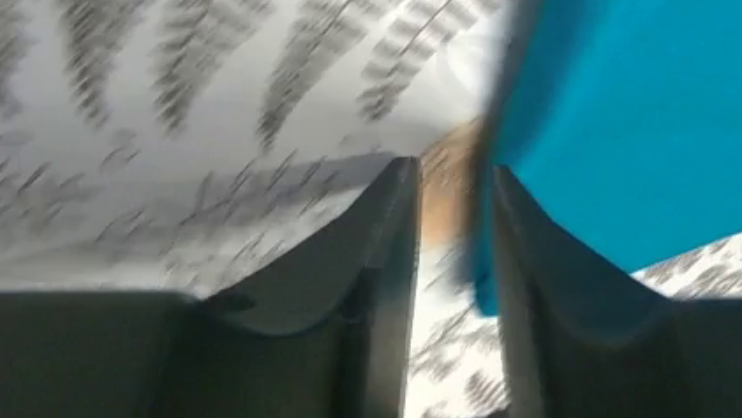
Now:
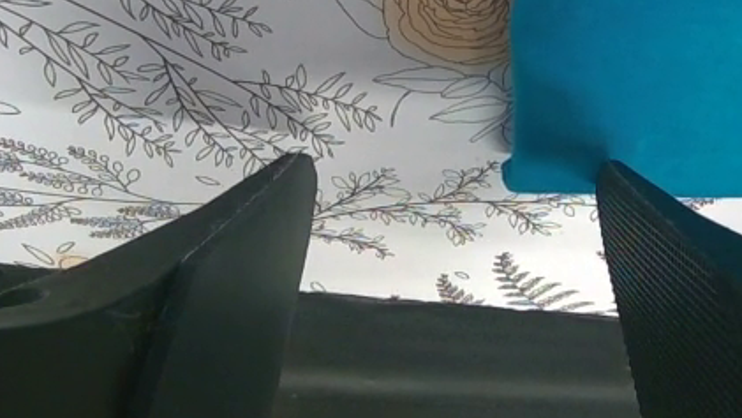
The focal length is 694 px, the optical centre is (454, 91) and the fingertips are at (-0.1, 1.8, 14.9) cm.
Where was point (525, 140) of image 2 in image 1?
[491, 272]
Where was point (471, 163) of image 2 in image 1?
[455, 310]
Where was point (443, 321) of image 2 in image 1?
out of view
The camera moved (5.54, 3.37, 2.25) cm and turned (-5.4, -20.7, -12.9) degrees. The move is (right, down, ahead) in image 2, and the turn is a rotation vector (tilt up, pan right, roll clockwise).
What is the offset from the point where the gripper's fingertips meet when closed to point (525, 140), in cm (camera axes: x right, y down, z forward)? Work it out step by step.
In image 1: (491, 272)
Lens distortion: small
Corrected for the turn = (491, 272) rotated by (5.4, 20.7, 12.9) degrees = (715, 248)
Parallax in x = 715 - 525 = 190 px
Pixels from centre = 715 - 454 = 261 px
Depth = (focal length × move right - pixels from centre × move ahead) / parallax = (694 × 5.54 - 261 × 2.25) / 190 = (3844.76 - 587.25) / 190 = 3257.51 / 190 = 17.1 cm
Right of the camera = (x - centre x) × depth / focal length = (525 - 454) × 17.1 / 694 = 1.7 cm
Down from the camera = (y - centre y) × depth / focal length = (140 - 91) × 17.1 / 694 = 1.2 cm
Offset = (right, down, depth) - fingertips = (1.7, 1.2, 17.1) - (-0.1, 1.8, 14.9) = (1.8, -0.6, 2.2) cm
Would closing now pinch that exact spot? no
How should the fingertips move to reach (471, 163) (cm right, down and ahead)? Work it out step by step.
In image 1: (455, 310)
Lens distortion: small
Corrected for the turn = (455, 310) rotated by (5.4, 20.7, 12.9) degrees = (667, 273)
Parallax in x = 667 - 471 = 196 px
Pixels from centre = 667 - 454 = 213 px
Depth = (focal length × move right - pixels from centre × move ahead) / parallax = (694 × 5.54 - 213 × 2.25) / 196 = (3844.76 - 479.25) / 196 = 3365.51 / 196 = 17.2 cm
Right of the camera = (x - centre x) × depth / focal length = (471 - 454) × 17.2 / 694 = 0.4 cm
Down from the camera = (y - centre y) × depth / focal length = (163 - 91) × 17.2 / 694 = 1.8 cm
Offset = (right, down, depth) - fingertips = (0.4, 1.8, 17.2) - (-0.1, 1.8, 14.9) = (0.5, 0.0, 2.3) cm
Would closing now pinch that exact spot? maybe
